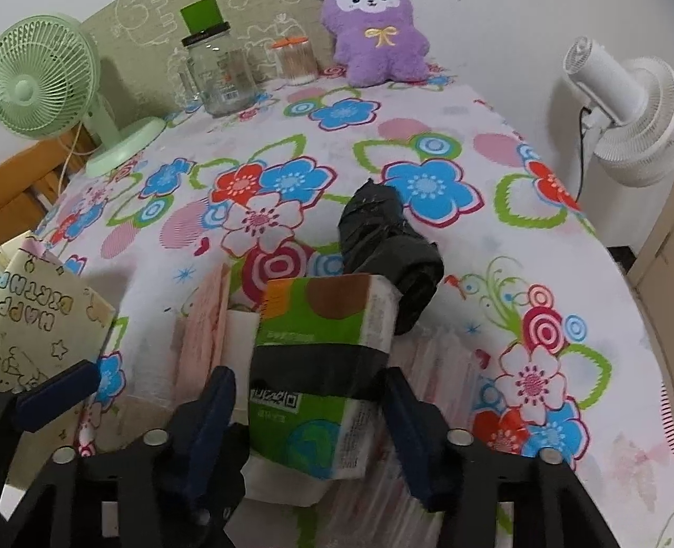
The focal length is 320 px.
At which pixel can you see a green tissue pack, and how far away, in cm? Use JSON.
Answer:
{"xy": [320, 380], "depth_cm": 10.0}

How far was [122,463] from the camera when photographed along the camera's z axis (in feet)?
0.180

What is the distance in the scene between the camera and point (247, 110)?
16.08 inches

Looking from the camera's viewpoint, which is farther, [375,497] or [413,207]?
[413,207]

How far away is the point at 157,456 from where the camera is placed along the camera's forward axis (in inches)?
2.35

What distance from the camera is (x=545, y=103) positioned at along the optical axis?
51.8 centimetres

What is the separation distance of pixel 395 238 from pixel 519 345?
0.085 m

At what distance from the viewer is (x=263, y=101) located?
0.420 m

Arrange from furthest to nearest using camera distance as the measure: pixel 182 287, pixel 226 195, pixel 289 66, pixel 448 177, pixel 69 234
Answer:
1. pixel 289 66
2. pixel 69 234
3. pixel 226 195
4. pixel 448 177
5. pixel 182 287

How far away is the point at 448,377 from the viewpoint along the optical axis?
0.459 feet

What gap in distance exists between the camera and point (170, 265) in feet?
0.742

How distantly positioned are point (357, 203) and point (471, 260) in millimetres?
77

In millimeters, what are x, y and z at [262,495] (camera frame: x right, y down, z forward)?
(-29, 92, 110)

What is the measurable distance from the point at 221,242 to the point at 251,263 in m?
0.039

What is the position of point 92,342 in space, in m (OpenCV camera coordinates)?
(-0.168, 0.046, 0.174)

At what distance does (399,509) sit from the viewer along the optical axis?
0.108m

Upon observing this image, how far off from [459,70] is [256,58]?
0.369 metres

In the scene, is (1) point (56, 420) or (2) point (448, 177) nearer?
(1) point (56, 420)
